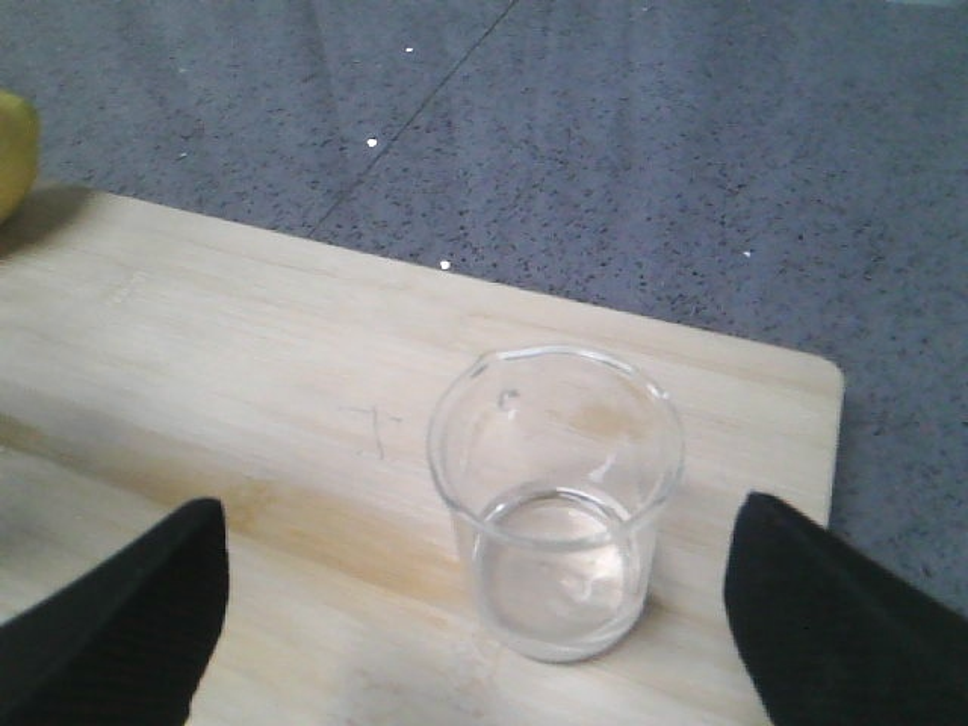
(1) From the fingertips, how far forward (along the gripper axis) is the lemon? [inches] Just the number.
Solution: 7.6
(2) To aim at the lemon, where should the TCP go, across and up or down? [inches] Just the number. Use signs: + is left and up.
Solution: [6.8, 2.2]
